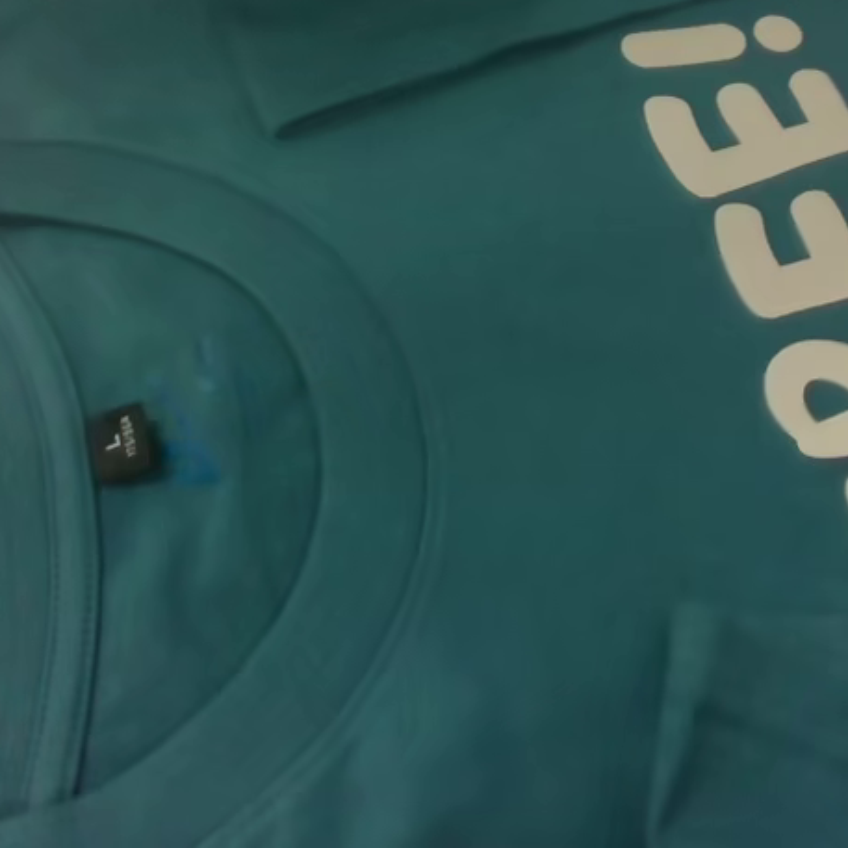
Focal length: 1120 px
3 cm wide hole, the small dark tag seen at (125, 453) pass or not
(yes/no)
Answer:
yes
depth from camera for the small dark tag seen at (125, 453)
Use centimeters. Reply in plain English.
Answer:
Maybe 25.4 cm.
